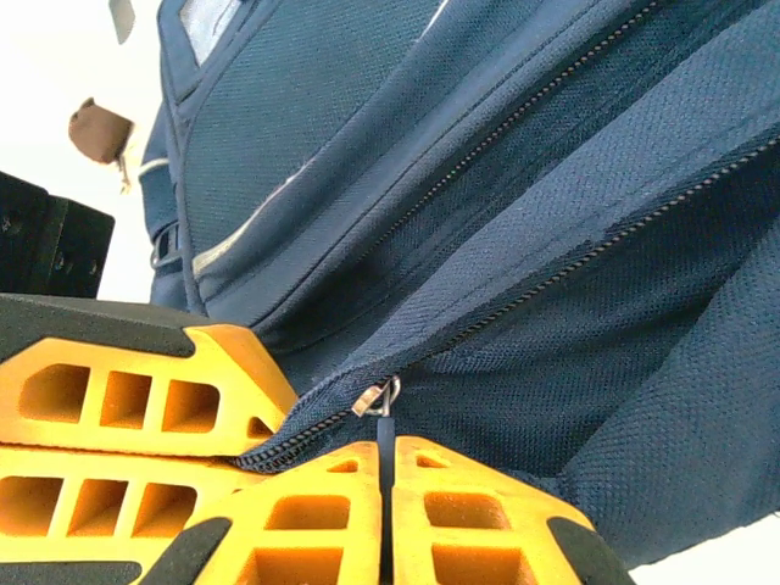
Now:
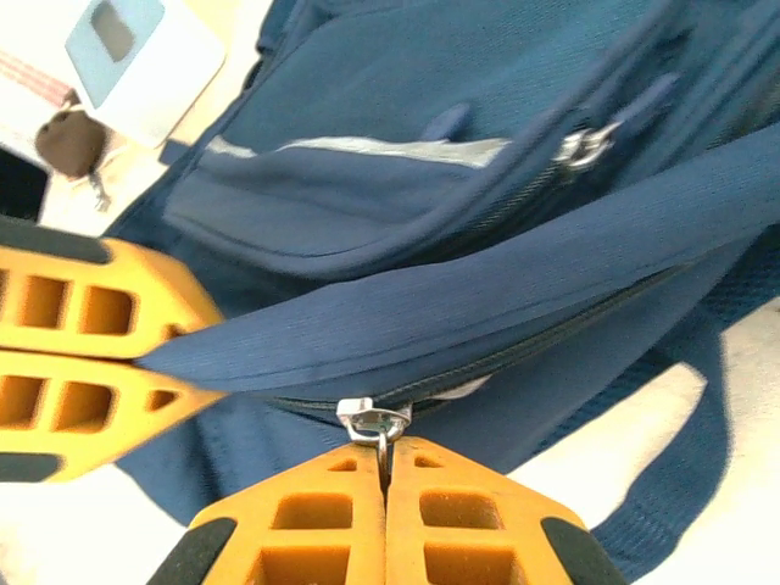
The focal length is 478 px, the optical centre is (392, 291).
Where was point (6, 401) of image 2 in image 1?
moved
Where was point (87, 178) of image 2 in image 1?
[114, 163]
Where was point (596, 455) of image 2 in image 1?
hidden
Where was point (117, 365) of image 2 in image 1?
moved
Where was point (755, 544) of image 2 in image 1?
out of view
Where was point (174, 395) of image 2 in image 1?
moved
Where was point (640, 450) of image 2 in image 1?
hidden
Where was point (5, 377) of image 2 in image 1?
moved
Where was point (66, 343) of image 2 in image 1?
moved
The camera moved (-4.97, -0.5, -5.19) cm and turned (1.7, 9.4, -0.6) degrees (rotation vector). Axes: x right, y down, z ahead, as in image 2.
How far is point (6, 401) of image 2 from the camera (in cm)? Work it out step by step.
In image 1: it moved, so can't triangulate
Estimated depth ≈ 9.4 cm
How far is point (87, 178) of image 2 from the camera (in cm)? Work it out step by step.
In image 1: (114, 163)
Lens distortion: small
Without the rotation = (114, 163) rotated by (-1.7, -9.4, 0.6) degrees = (1, 160)
Disparity in x = 1 − 87 = -86 px
Pixels from centre = 1 − 392 = -391 px
Depth = (focal length × move right − pixels from centre × move ahead) / disparity = (478 × (-4.97) − (-391) × (-5.19)) / (-86) = (-2375.66 − 2029.29) / (-86) = -4404.95 / (-86) = 51.2 cm
